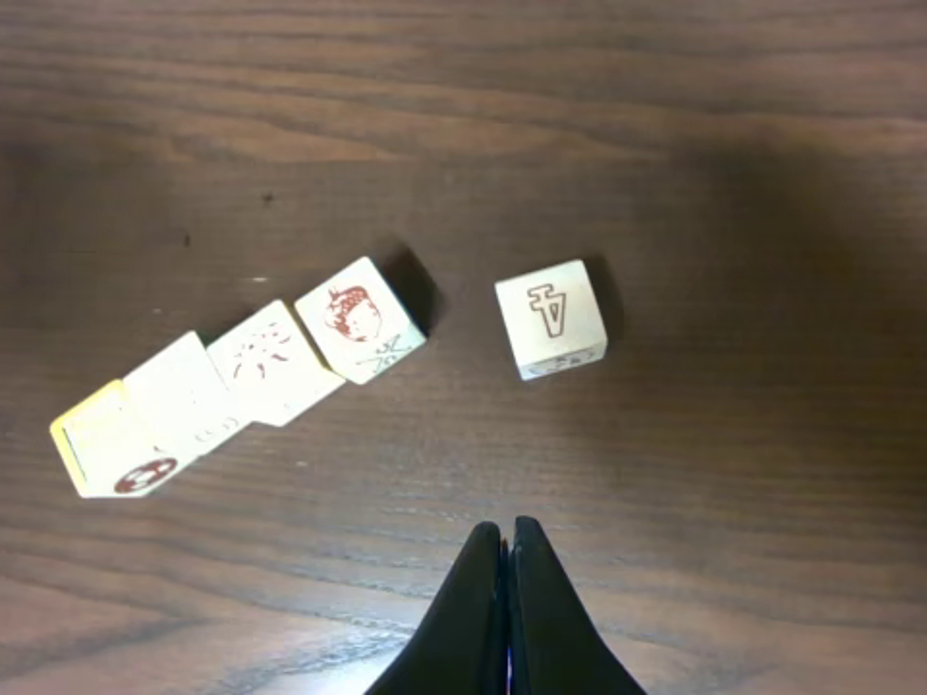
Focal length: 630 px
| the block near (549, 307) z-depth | 8.0 in |
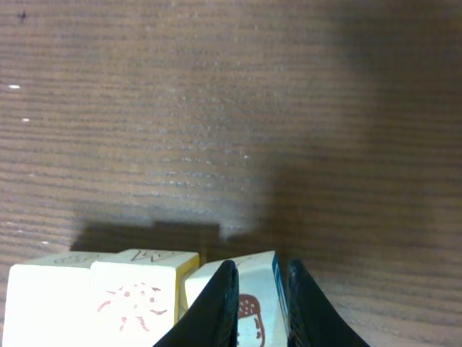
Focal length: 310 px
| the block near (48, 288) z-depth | 4.3 in |
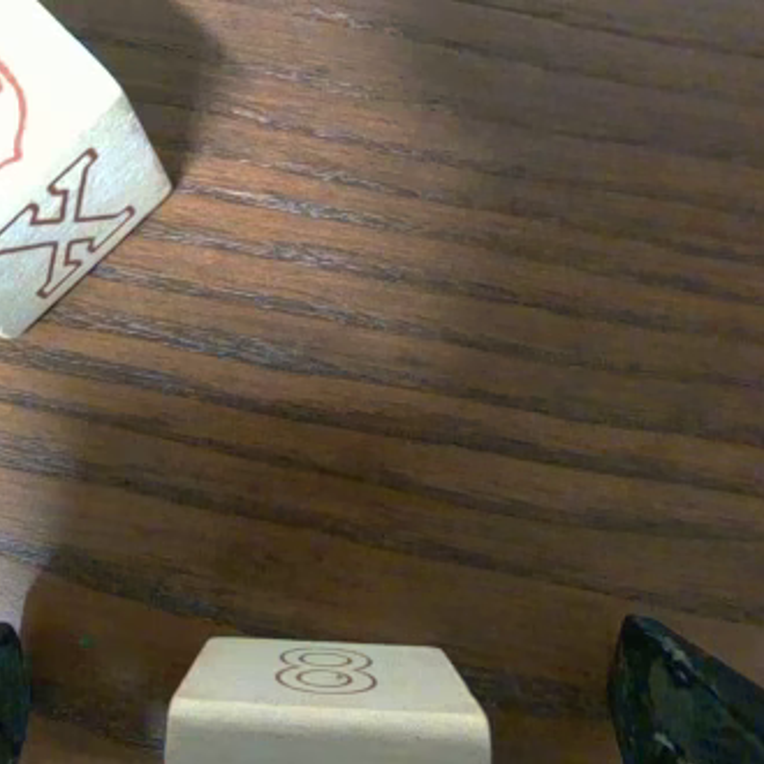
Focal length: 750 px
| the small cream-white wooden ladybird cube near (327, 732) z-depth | 2.7 in |
